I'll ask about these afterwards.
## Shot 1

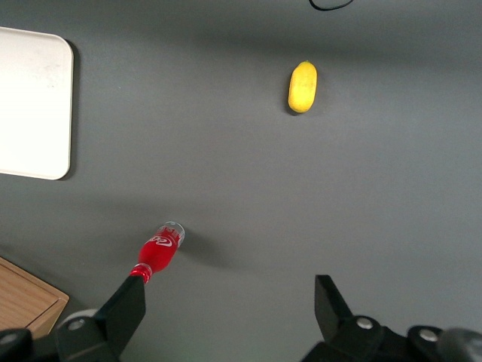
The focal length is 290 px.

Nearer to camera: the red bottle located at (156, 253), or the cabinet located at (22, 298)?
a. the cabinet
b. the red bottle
b
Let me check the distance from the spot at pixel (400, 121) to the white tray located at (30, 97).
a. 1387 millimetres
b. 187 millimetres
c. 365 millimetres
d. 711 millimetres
d
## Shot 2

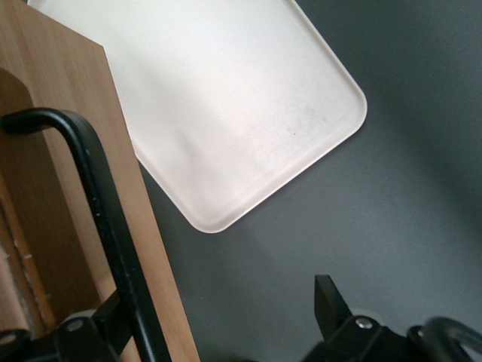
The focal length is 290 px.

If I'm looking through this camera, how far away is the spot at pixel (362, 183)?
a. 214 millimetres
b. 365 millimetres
b
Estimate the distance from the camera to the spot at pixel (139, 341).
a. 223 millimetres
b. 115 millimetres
b
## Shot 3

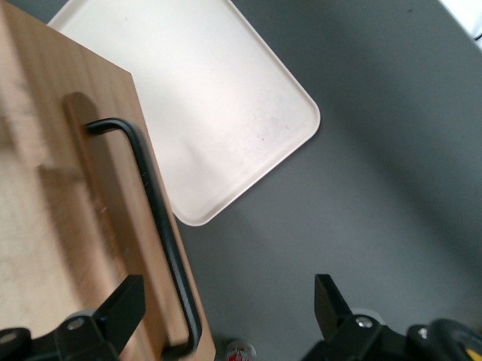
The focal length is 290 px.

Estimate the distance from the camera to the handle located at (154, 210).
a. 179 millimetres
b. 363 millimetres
a
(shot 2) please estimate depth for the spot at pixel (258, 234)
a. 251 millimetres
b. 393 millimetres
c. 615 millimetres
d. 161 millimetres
b
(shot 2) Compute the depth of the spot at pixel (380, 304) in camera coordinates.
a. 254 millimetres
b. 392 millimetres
b
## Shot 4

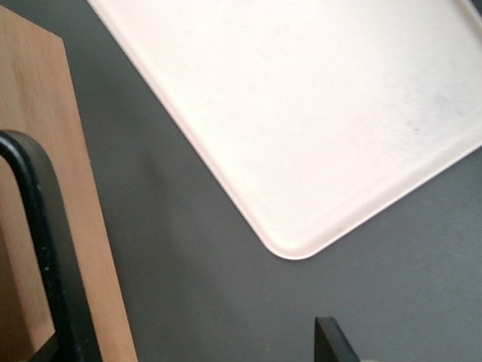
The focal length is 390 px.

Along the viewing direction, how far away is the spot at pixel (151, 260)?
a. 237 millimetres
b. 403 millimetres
b
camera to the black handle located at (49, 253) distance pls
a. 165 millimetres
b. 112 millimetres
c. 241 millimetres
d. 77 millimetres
b
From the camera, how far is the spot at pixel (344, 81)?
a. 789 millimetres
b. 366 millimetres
b
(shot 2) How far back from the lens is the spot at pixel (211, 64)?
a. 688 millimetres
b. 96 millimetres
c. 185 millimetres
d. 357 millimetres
d
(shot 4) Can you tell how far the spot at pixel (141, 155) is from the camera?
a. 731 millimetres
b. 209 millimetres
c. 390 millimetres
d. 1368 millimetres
c
